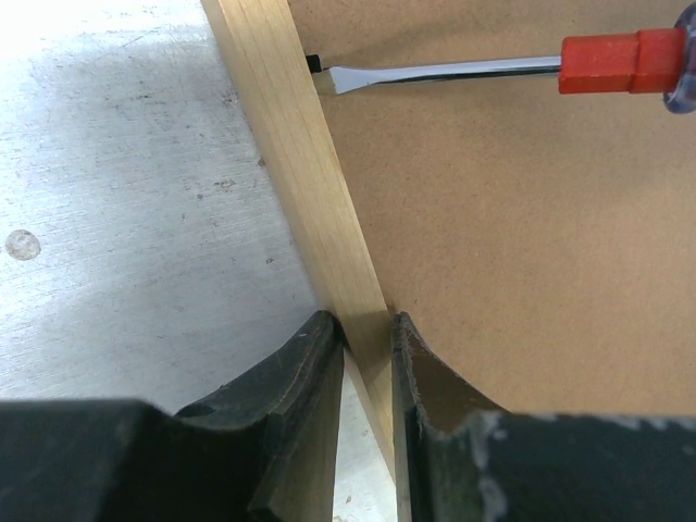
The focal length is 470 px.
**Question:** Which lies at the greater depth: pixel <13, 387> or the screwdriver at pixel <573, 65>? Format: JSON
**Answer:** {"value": "pixel <13, 387>"}

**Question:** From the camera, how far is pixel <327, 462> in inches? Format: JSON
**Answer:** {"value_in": 4.0}

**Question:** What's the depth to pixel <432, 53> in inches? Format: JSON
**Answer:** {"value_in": 5.5}

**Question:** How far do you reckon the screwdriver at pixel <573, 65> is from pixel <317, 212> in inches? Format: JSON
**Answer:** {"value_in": 2.8}

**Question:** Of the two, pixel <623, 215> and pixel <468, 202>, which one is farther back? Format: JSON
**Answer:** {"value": "pixel <623, 215>"}

